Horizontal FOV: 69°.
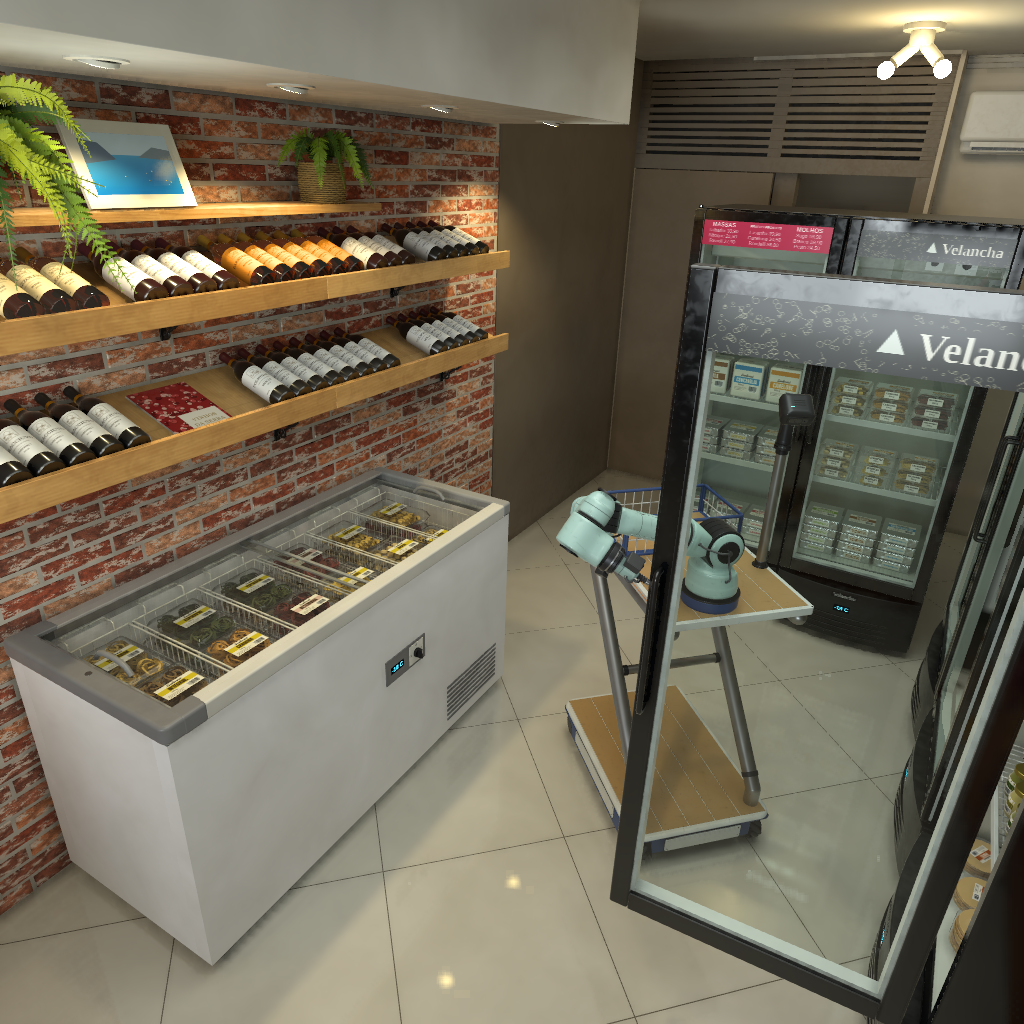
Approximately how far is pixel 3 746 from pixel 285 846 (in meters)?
0.858

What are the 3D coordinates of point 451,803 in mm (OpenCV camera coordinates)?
(-221, 1066, 2741)

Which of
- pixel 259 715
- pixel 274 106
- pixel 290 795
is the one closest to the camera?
pixel 259 715

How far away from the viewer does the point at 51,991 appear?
2.083 metres

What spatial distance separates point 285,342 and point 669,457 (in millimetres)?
1741

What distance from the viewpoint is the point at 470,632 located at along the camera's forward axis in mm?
2996

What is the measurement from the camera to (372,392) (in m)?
2.713

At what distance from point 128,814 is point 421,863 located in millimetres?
942

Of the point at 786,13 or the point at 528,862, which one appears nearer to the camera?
the point at 528,862

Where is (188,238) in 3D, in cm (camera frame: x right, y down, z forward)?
(-98.6, -83.4, 228.4)

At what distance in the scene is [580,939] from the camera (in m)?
2.274

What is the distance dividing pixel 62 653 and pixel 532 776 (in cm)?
167.5

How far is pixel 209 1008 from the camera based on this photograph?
205.5cm

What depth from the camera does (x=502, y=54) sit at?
2287 millimetres

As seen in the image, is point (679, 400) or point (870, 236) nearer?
point (679, 400)

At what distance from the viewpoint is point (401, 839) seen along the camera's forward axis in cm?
258.9

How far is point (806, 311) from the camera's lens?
128.0cm

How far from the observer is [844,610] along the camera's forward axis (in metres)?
3.673

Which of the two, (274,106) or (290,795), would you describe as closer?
(290,795)

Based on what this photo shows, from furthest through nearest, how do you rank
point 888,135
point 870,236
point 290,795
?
point 888,135 → point 870,236 → point 290,795

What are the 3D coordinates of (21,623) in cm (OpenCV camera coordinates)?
(-138.6, 31.5, 211.8)

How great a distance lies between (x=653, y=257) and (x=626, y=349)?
2.159 feet

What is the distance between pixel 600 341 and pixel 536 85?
272.8 centimetres
